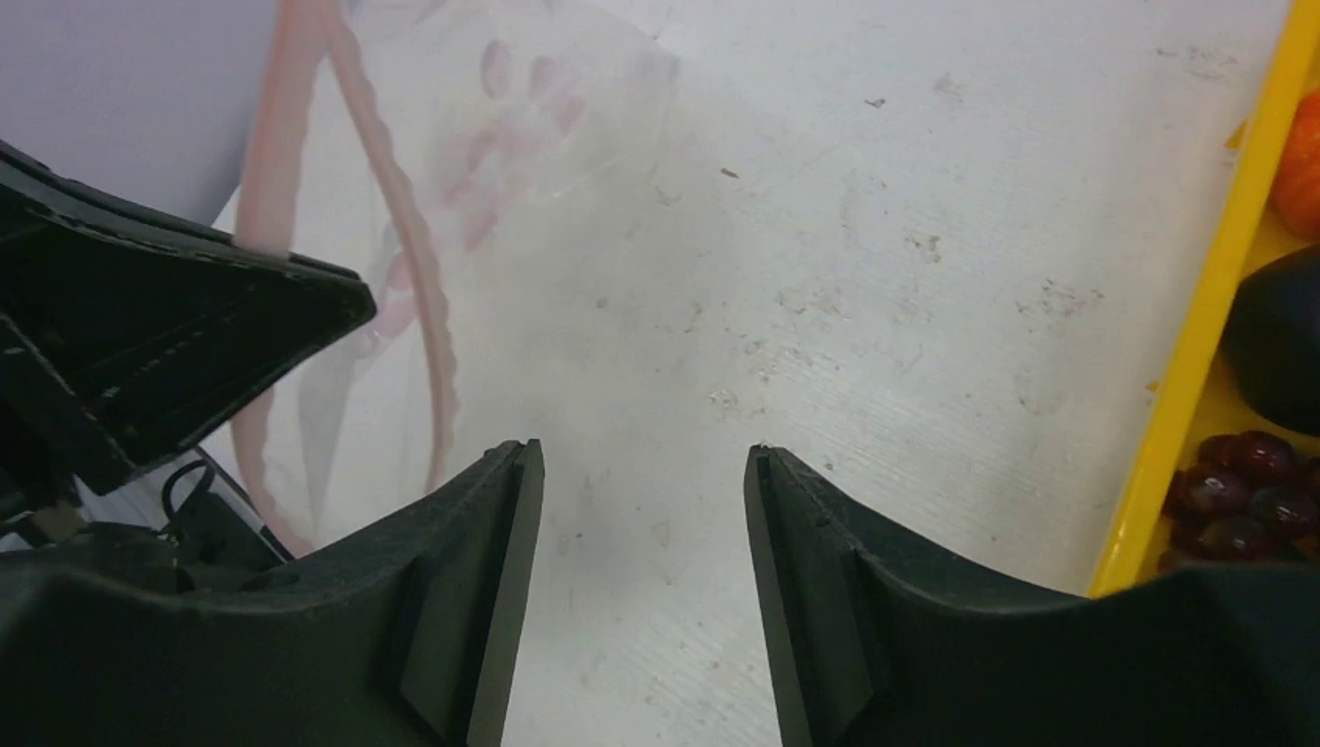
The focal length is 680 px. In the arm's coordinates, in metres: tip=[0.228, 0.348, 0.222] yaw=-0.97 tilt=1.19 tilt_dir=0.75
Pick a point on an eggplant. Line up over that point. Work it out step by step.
Eggplant: pixel (1272, 330)
Spot straight below the gripper: (797, 523)
Gap right in the image ≈ 0.191 m
Gap up in the image ≈ 0.062 m
Image right, in the arm's axes = (cos(yaw), sin(yaw)) = (cos(-0.97), sin(-0.97)) = (0.565, -0.825)
Image up, in the arm's axes = (-sin(yaw), cos(yaw)) = (0.825, 0.565)
Move = gap right × image right + gap up × image up = 0.191 × (0.565, -0.825) + 0.062 × (0.825, 0.565) = (0.159, -0.123) m
Target = tip + move = (0.228, 0.348) + (0.159, -0.123) = (0.387, 0.225) m
Distance to move = √(0.159² + (-0.123)²) = 0.201 m
Lined up to begin with (within 0.02 m)? 0.201 ≥ 0.02, so no
